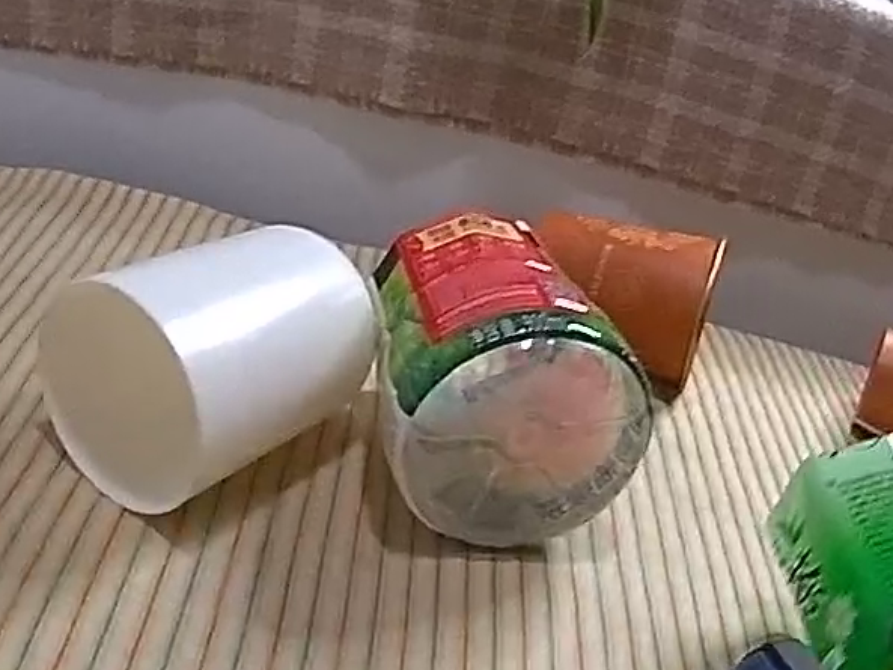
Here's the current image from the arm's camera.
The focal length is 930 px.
In this gripper camera view, is the white cup seen at [181, 362] too wide to fit between fingers that open to 3 centimetres?
Options: Yes | No
Answer:
Yes
Determine whether the white cup seen at [181, 362] must move left or right to become horizontally centred in the image.
Options: left | right
Answer:
right
